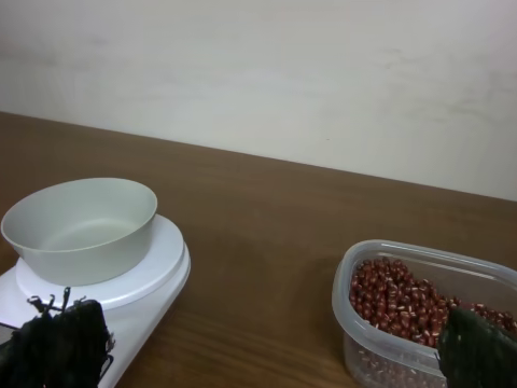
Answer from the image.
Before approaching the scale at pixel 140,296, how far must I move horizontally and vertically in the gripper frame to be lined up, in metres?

0.116 m left; 0.129 m down

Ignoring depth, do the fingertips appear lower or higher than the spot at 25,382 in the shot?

higher

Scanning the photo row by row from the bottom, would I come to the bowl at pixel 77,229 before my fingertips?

no

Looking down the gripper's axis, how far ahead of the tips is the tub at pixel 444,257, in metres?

0.179 m

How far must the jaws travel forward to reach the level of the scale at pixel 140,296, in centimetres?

15.6 cm

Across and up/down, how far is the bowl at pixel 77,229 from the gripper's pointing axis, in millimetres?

203 mm left; 106 mm down

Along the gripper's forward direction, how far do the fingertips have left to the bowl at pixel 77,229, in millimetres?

228 mm

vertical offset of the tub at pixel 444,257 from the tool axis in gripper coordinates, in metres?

0.103 m down

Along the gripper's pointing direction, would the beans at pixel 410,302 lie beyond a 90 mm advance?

yes

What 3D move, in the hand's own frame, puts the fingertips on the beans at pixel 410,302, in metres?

0.102 m right; 0.118 m down; 0.139 m forward

